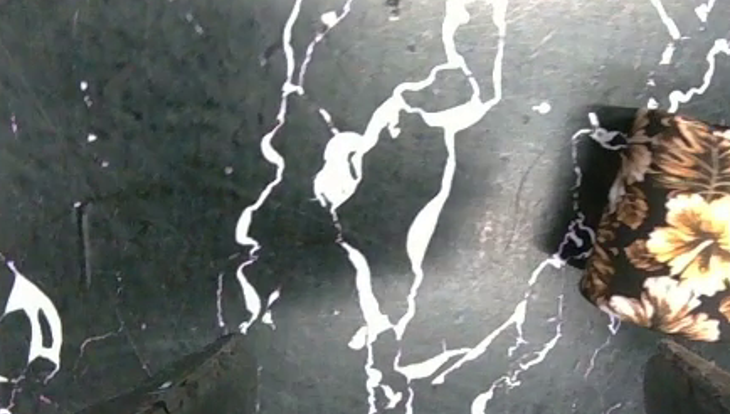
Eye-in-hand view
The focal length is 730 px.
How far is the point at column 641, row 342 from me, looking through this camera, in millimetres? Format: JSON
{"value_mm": 219}
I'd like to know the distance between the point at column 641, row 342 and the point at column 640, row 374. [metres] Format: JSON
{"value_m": 0.01}
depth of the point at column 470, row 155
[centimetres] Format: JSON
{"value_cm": 20}
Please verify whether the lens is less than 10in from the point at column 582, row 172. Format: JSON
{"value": true}
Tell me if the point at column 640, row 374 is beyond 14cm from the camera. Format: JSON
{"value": true}
